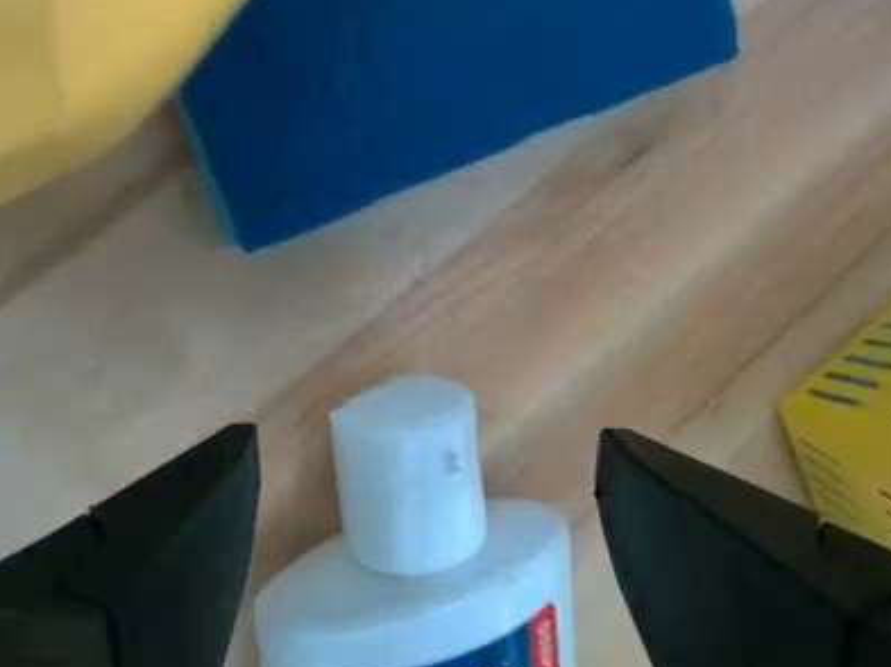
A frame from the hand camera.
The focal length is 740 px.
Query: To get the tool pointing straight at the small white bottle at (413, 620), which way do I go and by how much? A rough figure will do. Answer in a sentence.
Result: I'd say 0 centimeters left and 4 centimeters down.
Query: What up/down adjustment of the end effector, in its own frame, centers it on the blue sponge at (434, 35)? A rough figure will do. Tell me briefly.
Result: 6 centimeters up in the wrist view.
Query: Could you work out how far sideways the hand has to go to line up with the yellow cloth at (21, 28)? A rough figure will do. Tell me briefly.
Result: 5 centimeters left to line up with the yellow cloth.
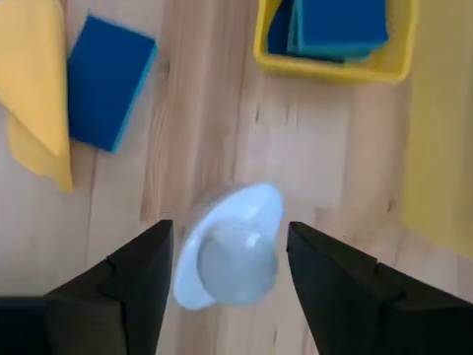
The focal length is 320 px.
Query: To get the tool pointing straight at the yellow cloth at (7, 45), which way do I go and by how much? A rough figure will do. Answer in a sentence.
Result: I'd say 17 centimeters left and 7 centimeters up.
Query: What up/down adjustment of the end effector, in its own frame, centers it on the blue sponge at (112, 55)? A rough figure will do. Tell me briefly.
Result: 6 centimeters up in the wrist view.
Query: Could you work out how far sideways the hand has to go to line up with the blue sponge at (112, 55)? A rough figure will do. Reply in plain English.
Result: 9 centimeters left to line up with the blue sponge at (112, 55).
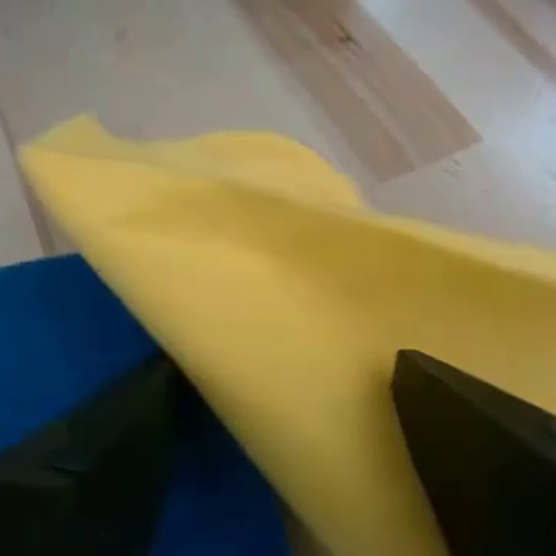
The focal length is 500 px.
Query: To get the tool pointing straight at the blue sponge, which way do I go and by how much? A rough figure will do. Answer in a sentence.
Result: I'd say 5 centimeters left and 1 centimeter up.
